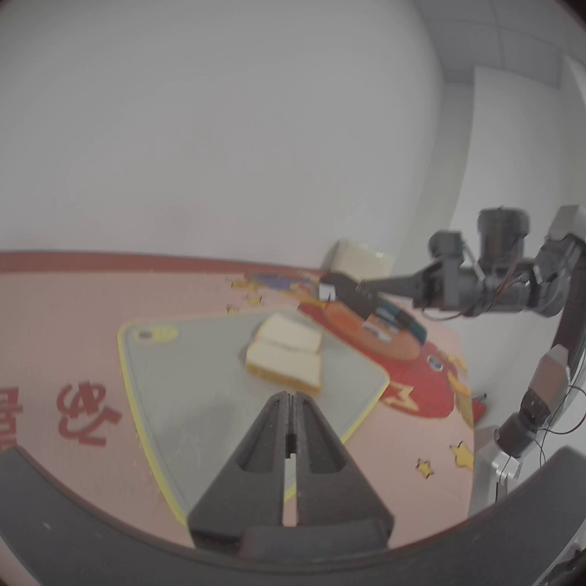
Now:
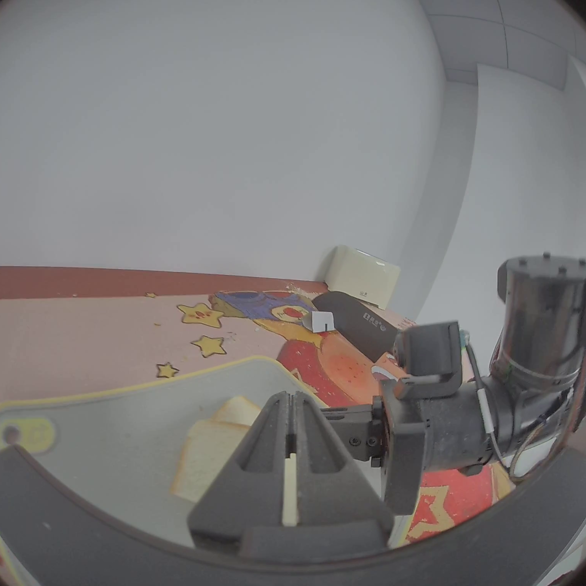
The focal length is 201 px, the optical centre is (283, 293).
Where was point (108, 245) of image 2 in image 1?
[167, 237]
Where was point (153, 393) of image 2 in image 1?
[229, 318]
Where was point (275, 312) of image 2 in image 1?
[292, 286]
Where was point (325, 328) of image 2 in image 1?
[328, 297]
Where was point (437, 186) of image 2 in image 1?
[435, 183]
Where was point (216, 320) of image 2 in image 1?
[252, 288]
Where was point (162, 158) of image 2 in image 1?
[207, 173]
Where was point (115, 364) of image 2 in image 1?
[200, 305]
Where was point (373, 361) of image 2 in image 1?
[364, 319]
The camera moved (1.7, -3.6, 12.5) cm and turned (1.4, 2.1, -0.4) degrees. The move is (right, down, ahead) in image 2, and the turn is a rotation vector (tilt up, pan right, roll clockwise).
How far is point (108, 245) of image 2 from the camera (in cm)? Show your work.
Match in image 1: (167, 237)
Lens distortion: too large to triangulate
Depth ≈ 25.3 cm
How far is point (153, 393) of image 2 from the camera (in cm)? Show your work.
Match in image 1: (229, 318)
Lens distortion: too large to triangulate
Depth ≈ 12.2 cm
